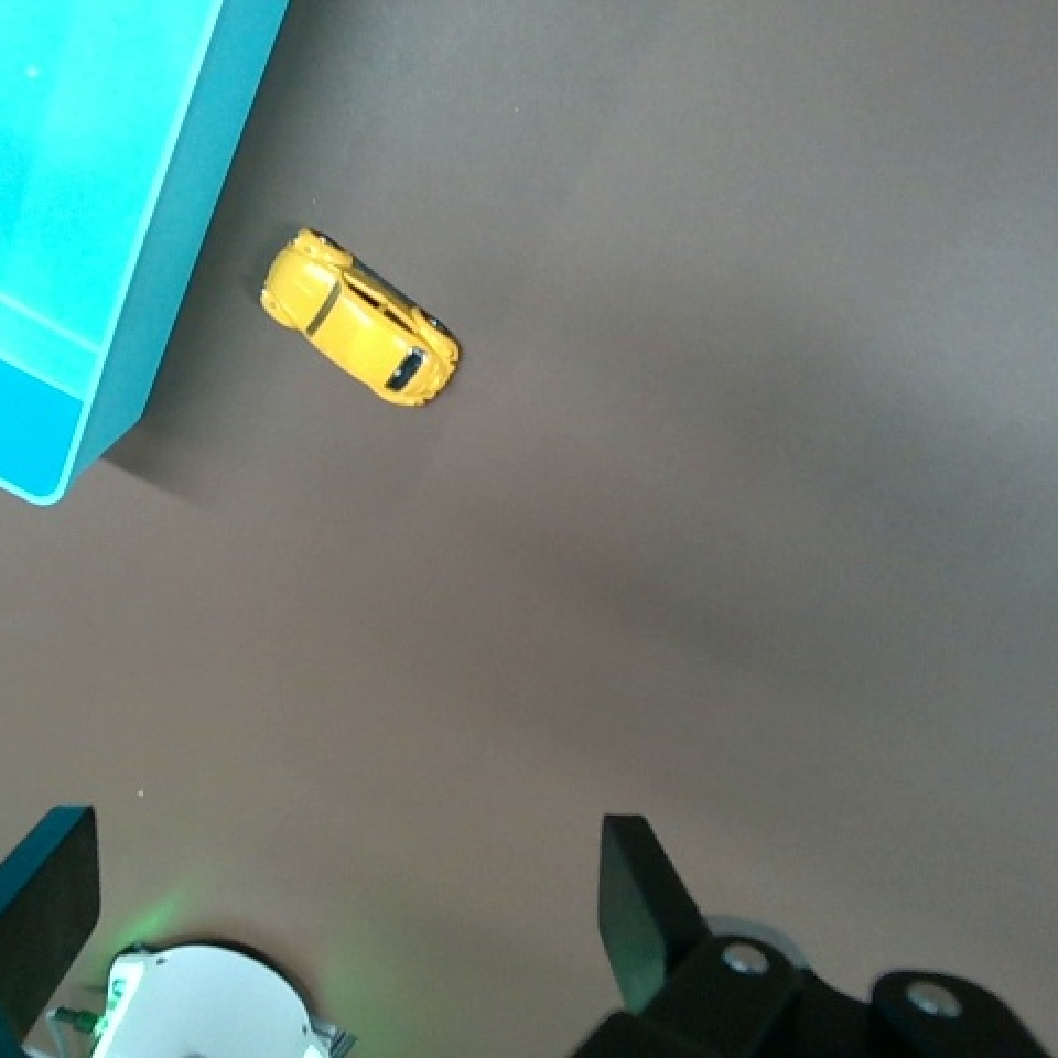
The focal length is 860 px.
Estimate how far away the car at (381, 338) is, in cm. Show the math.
Physical size: about 10.4 cm
Opposite edges: (276, 260), (446, 386)
Size in pixels = sqrt((446 - 276)^2 + (386 - 260)^2) = 212 px
Distance = focal length * physical size / size in pixels = 860 * 10.4 / 212 = 42.2 cm
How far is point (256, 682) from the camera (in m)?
0.55
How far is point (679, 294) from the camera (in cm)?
41.7
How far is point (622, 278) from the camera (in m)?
0.42
